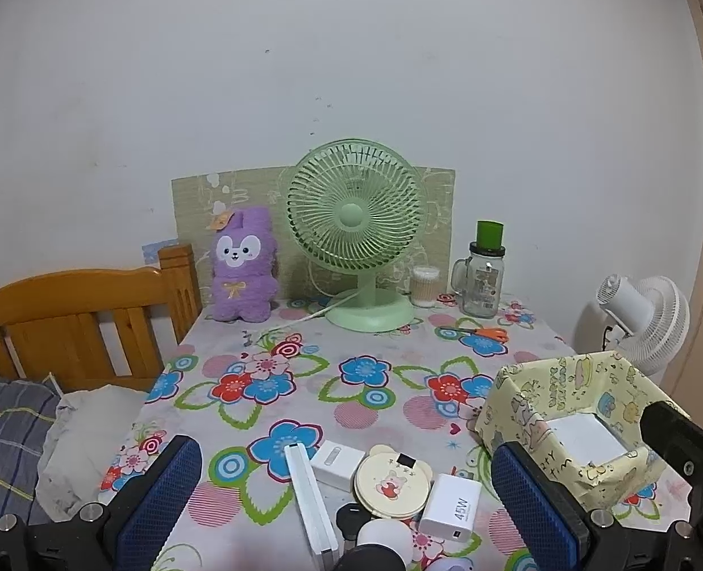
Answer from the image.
how far apart the spot at (65, 396) and the spot at (553, 105)
(in cm) Return JSON. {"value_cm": 127.4}
depth from camera for the spot at (509, 203)
(in cm) Return JSON. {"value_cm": 73.9}
Work out how far the spot at (419, 400) is from the spot at (509, 203). (in cm) Return JSON. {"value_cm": 54.0}
I want to know how far the spot at (161, 248) is from the camera. (in cm) Return JSON. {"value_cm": 65.5}
Depth-wise, the spot at (419, 400) or the spot at (591, 182): which comes first? Return JSON. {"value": "spot at (419, 400)"}
